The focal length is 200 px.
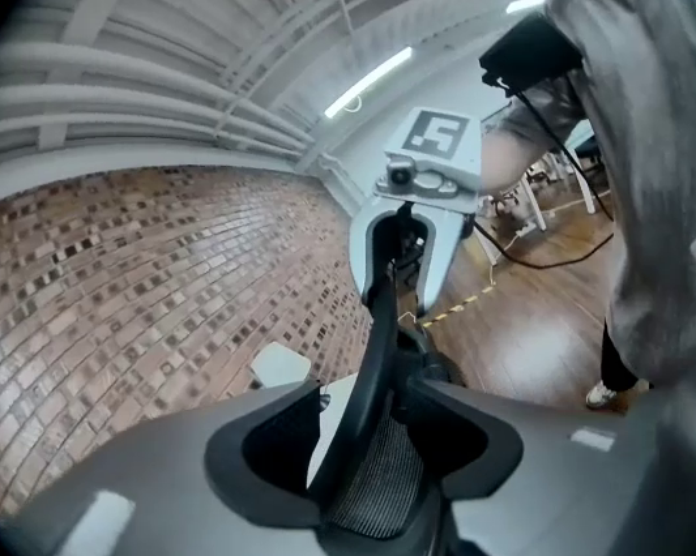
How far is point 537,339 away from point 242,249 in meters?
1.875

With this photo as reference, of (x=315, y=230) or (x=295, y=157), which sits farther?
(x=295, y=157)

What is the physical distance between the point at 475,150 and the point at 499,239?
2491mm

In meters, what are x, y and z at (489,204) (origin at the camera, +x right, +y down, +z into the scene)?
(2.055, -1.108, 2.389)

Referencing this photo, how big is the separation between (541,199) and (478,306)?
1911 millimetres

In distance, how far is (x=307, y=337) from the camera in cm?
110.4

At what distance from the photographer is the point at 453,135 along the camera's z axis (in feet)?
0.449

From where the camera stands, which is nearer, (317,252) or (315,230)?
(317,252)

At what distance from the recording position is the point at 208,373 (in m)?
0.609

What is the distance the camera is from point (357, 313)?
5.531 ft

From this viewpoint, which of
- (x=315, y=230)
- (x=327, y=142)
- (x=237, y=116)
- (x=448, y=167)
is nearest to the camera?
(x=448, y=167)

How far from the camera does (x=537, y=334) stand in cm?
89.4

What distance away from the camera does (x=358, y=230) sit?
0.602 ft

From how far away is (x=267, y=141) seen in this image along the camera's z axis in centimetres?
175.0

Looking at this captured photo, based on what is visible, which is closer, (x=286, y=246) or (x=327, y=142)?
(x=286, y=246)

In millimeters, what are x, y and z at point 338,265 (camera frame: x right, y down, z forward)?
(-92, -124, 1959)

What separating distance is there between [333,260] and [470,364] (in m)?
1.493

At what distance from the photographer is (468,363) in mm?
1164

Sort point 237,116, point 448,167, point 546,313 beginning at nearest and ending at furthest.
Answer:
point 448,167, point 546,313, point 237,116

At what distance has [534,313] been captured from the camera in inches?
39.40

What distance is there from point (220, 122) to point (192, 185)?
53.6cm

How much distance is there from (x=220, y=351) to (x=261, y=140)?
6.437 ft

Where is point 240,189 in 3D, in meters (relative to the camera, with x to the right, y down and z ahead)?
(-0.846, -0.689, 1.390)
